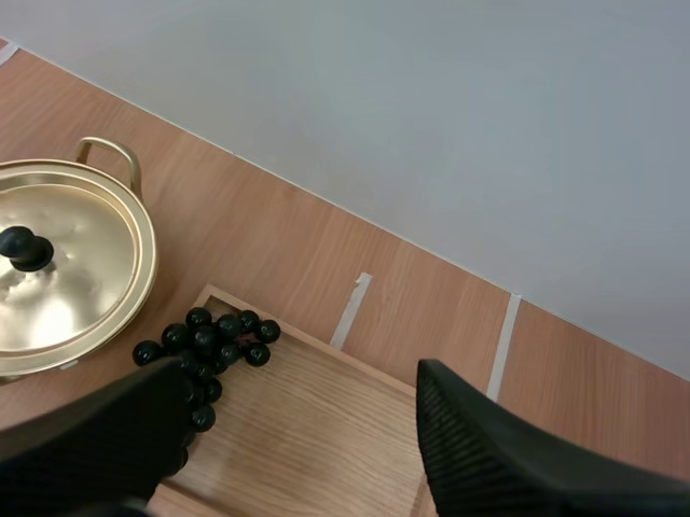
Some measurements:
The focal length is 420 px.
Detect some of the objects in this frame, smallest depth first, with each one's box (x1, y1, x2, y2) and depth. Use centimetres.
1. gold pot: [0, 137, 157, 380], 31.0 cm
2. wooden tray: [168, 285, 426, 517], 36.1 cm

